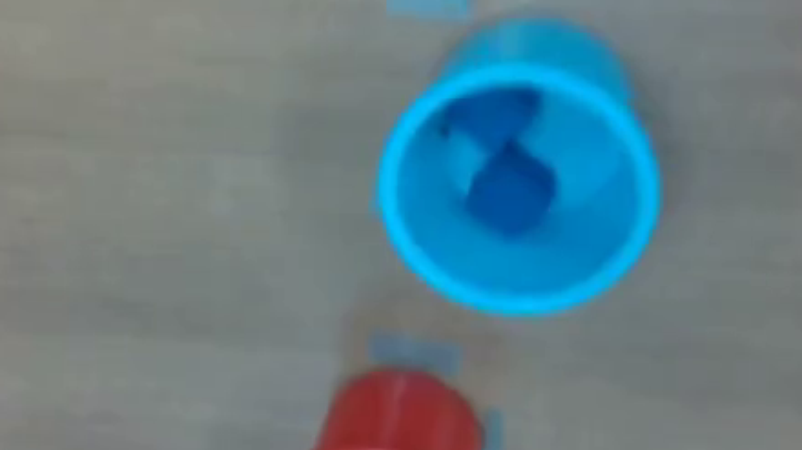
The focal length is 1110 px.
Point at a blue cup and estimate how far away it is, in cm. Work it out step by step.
Location: (586, 135)
Endpoints: (466, 41), (562, 309)
Size in the image = √((562 − 466)² + (309 − 41)²) = 285 px
Physical size ≈ 10.8 cm
Depth = focal length × physical size ÷ size in the image = 1110 × 10.8 ÷ 285 = 42.1 cm
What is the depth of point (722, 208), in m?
0.466
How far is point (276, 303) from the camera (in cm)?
54.4
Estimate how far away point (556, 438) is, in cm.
55.2
